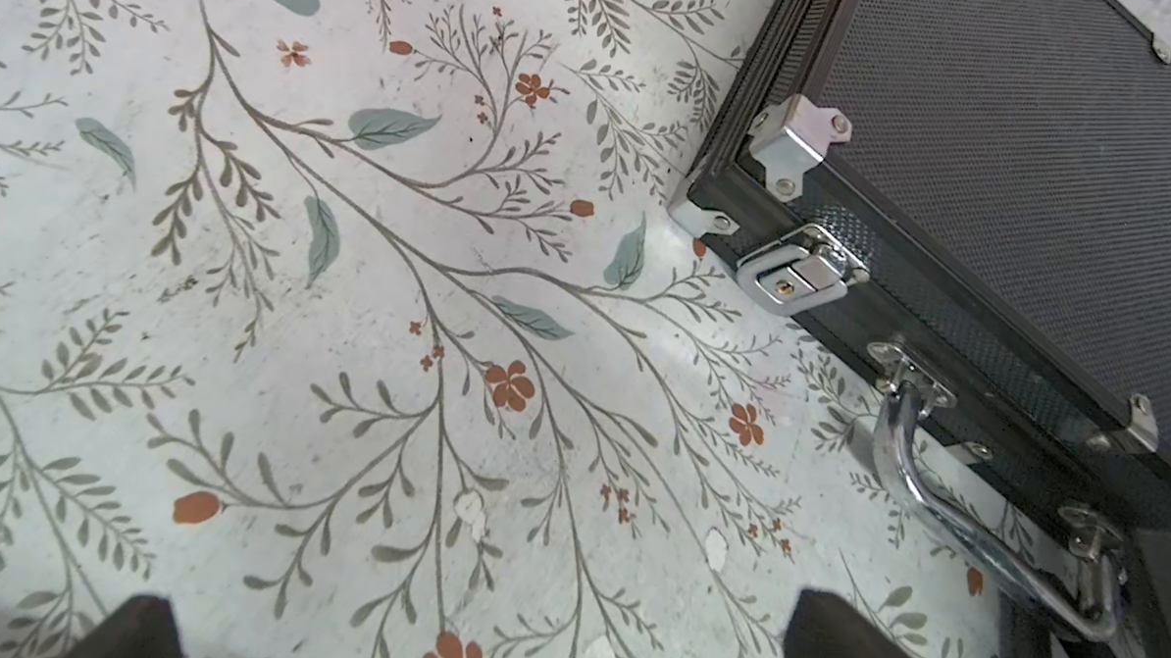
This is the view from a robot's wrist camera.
Determine the physical width of the silver latch at pixel (802, 269). (in inches) Answer in a sentence.
=> The silver latch at pixel (802, 269) is approximately 1.4 in in width.
How far are the slim black case at pixel (1096, 244) and the silver latch at pixel (802, 269) from each other (inches)? Answer in a sentence.
=> As the crow flies, the slim black case at pixel (1096, 244) to the silver latch at pixel (802, 269) is 4.3 in.
What is the depth value of the slim black case (inches)? Answer in a sentence.
=> Relative to the camera, the slim black case sits at a depth of 8.9 in.
